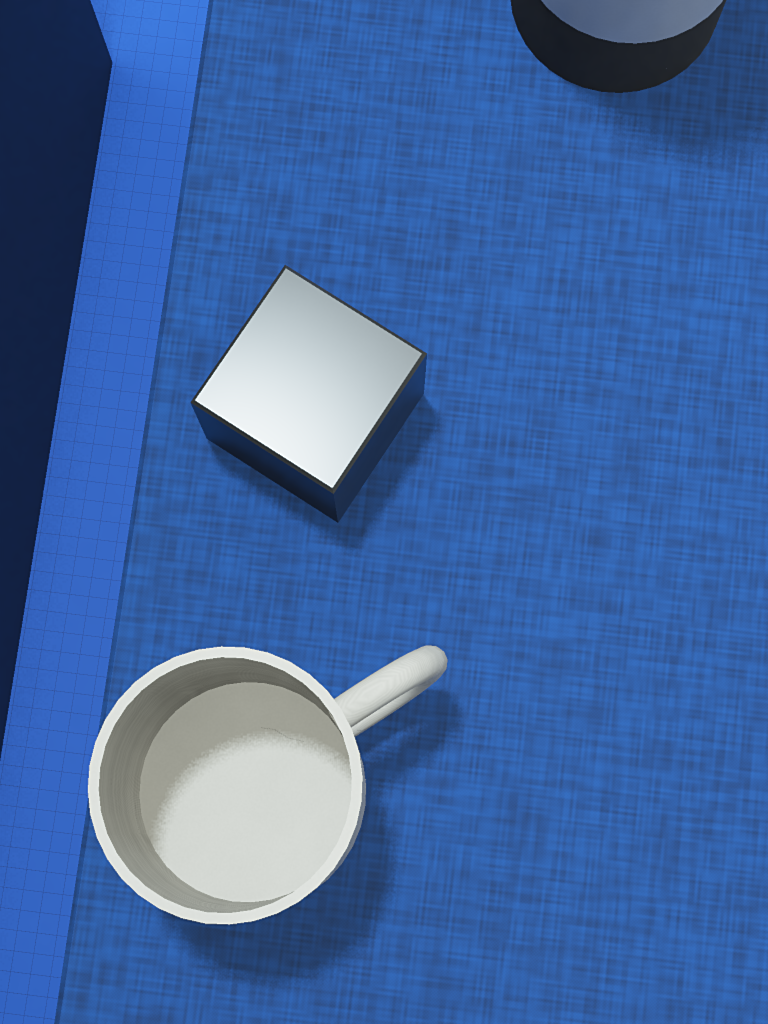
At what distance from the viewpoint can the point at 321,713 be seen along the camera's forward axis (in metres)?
0.581

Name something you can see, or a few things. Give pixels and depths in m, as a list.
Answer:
- mug (238, 778): 0.577 m

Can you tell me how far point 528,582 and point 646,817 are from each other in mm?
87

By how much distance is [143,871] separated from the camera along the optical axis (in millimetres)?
513

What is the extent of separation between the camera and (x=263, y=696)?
582 mm

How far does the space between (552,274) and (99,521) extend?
0.997m

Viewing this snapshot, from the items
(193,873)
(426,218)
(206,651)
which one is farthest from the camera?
(426,218)

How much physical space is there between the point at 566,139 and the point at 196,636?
21.8cm

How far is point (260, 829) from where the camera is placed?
1.883 ft

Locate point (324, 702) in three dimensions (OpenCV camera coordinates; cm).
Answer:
(-1.7, 5.4, 49.9)

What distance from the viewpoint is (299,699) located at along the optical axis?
1.909ft

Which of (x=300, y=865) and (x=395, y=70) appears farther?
(x=395, y=70)

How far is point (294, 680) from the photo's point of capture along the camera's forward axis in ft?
1.696

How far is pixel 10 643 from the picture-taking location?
4.930 ft

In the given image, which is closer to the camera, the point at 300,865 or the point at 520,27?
the point at 300,865

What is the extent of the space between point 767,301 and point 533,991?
0.814 ft

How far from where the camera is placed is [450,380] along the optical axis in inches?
23.85

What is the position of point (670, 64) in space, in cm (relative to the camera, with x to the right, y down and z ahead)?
(10.0, -15.6, 61.1)
